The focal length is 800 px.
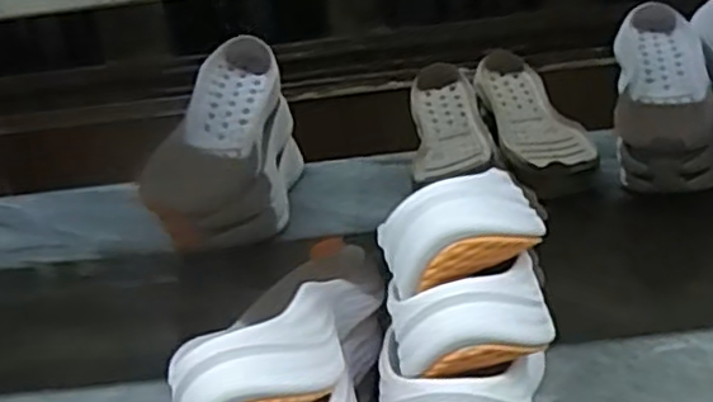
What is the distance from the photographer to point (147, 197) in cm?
87.6

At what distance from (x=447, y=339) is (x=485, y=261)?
49mm

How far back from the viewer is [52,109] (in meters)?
2.258

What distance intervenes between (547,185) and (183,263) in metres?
0.416

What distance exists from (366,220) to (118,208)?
336 mm

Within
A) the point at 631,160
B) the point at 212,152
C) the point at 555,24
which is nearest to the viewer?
the point at 631,160

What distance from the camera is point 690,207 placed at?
2.956ft

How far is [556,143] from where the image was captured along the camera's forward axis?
932 mm

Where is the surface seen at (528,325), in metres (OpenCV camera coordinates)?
(0.097, 0.070, 0.455)

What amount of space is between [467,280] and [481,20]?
6.221 feet

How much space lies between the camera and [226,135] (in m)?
0.975

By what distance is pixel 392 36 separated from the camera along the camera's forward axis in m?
2.279

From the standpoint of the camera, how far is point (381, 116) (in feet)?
5.801

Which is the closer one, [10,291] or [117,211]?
[10,291]

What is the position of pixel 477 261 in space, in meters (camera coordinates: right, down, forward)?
(0.069, 0.034, 0.454)

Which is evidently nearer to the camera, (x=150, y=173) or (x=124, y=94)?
(x=150, y=173)

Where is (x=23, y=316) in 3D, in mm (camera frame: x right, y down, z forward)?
(-348, 120, 857)

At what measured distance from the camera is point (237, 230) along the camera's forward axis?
892mm

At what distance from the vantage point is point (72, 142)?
6.268 feet

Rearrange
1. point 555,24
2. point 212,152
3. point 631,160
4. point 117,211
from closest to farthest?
point 631,160, point 212,152, point 117,211, point 555,24

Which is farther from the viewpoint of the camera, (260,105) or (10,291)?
(260,105)

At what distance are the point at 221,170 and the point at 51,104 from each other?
155.2 centimetres

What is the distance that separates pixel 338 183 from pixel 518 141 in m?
0.250
